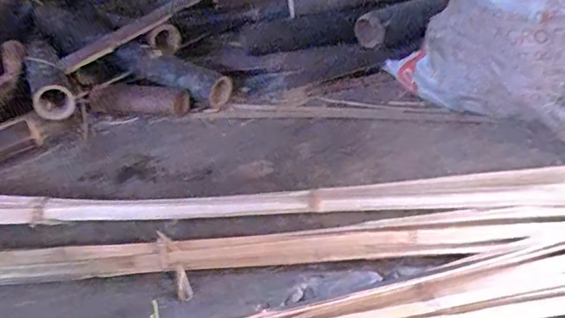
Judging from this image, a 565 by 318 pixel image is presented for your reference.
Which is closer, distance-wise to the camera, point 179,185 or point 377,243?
point 377,243

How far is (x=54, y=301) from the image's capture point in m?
0.75

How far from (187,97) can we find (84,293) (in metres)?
0.48

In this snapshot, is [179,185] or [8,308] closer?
[8,308]

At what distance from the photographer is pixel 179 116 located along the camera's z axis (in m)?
1.09

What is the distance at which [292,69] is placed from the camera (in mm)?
1171

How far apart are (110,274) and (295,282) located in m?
0.28

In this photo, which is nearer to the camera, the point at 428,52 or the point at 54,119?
the point at 428,52

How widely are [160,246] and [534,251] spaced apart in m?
0.53

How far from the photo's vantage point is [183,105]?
1.09m

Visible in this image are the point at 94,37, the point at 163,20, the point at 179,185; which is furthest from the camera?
the point at 163,20

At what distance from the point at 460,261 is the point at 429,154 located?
0.28 metres

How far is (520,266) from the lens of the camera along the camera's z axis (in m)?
0.67

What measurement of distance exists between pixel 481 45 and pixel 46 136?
861 mm

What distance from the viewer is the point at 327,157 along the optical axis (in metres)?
0.93

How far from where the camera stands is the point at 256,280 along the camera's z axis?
0.73 meters

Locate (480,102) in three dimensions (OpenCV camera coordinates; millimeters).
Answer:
(349, -100, 888)

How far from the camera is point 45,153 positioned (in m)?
1.06

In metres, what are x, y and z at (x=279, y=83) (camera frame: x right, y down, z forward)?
(-0.007, -0.174, 1.163)

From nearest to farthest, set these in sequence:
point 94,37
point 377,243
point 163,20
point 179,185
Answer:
point 377,243 → point 179,185 → point 94,37 → point 163,20

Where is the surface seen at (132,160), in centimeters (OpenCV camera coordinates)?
(-30.6, 0.3, 102.7)

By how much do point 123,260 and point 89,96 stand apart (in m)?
0.49

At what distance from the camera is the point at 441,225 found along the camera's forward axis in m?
0.74
